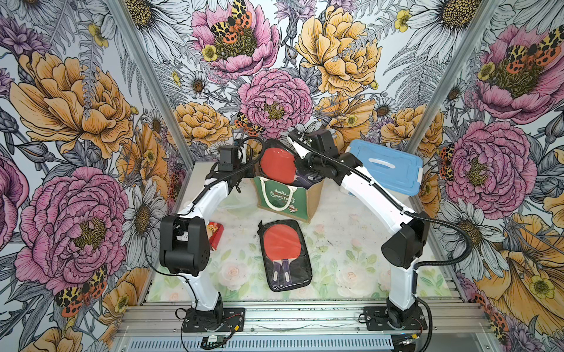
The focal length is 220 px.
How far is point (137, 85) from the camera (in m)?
0.842
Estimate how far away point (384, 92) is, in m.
0.981
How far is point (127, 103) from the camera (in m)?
0.784
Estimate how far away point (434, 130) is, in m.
1.029
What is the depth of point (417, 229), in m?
0.539
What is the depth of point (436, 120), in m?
1.016
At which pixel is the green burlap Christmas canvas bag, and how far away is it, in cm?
(293, 201), 94.0 cm
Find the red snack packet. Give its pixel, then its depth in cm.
(215, 230), 92.8 cm
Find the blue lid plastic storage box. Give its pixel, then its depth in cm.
(402, 172), 95.0 cm
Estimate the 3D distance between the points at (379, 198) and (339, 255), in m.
0.459
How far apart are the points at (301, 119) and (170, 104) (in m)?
0.606
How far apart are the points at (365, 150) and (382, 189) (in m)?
0.551
